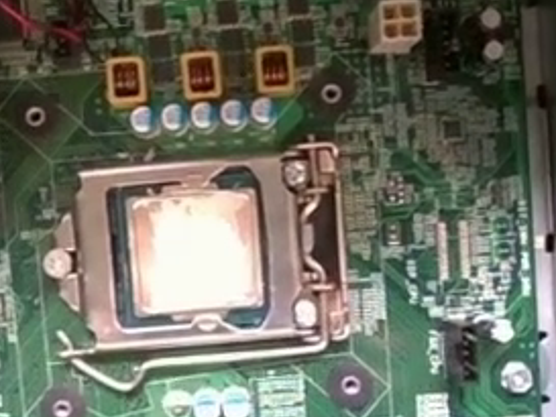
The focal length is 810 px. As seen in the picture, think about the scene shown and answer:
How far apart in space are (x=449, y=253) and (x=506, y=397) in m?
0.04

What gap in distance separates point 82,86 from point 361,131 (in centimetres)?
7.2

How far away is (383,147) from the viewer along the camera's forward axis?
21.2 centimetres

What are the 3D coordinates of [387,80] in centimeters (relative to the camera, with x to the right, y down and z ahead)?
(2.7, -3.2, 21.3)

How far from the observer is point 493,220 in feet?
0.71

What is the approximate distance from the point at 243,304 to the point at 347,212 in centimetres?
3.6

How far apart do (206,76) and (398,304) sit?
0.08 metres

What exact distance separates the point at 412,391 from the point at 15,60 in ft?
0.43

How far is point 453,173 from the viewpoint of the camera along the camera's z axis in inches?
8.43

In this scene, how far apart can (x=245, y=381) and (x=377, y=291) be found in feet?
0.14

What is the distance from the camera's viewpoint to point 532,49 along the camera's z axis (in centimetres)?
22.6

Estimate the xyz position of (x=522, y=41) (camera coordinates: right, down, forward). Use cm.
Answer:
(6.3, -4.3, 22.4)

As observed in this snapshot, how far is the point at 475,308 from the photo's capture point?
214 millimetres

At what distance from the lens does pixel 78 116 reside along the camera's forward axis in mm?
203

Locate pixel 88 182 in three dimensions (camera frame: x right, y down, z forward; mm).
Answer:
(-47, -7, 199)

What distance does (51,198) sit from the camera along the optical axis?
20.2 centimetres

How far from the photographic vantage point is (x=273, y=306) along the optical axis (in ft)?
0.67

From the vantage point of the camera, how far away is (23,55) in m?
0.20
